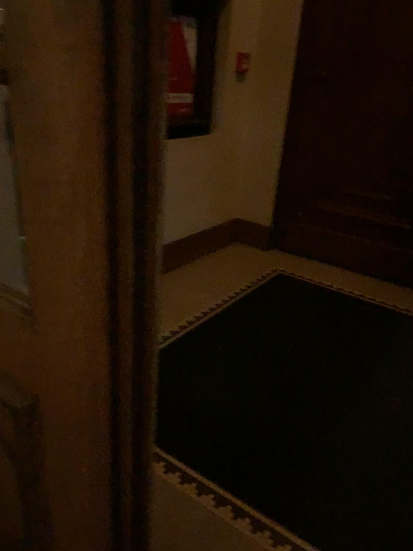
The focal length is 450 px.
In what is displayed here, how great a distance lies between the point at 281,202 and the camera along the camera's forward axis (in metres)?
3.95

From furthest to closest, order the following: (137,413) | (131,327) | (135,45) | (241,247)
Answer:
(241,247) > (137,413) > (131,327) > (135,45)

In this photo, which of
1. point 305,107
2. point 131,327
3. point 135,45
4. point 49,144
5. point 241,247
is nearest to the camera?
point 135,45

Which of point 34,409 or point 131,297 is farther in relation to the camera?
point 34,409

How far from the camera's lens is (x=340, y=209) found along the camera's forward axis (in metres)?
3.68

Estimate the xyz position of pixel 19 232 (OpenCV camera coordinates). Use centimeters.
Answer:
(-96, -19, 233)

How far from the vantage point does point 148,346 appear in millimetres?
612

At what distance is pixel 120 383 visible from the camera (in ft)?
2.04

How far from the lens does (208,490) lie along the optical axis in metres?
1.67

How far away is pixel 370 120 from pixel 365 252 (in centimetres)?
100

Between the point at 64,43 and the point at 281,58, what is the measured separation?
136 inches

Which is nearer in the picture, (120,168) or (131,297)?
(120,168)

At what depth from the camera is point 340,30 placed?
331 cm

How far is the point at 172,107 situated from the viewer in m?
3.17

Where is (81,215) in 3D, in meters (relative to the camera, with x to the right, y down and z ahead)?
(-0.15, -0.07, 0.55)

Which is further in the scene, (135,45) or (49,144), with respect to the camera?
(49,144)

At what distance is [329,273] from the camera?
3.68 metres

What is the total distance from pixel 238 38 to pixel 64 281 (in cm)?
341

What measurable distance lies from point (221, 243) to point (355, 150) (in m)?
1.33

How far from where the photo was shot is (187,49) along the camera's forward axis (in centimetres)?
314

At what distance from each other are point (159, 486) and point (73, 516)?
940mm

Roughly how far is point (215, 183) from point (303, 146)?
78cm

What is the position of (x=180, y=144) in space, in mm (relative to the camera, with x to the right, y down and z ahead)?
(-179, -896, 3254)
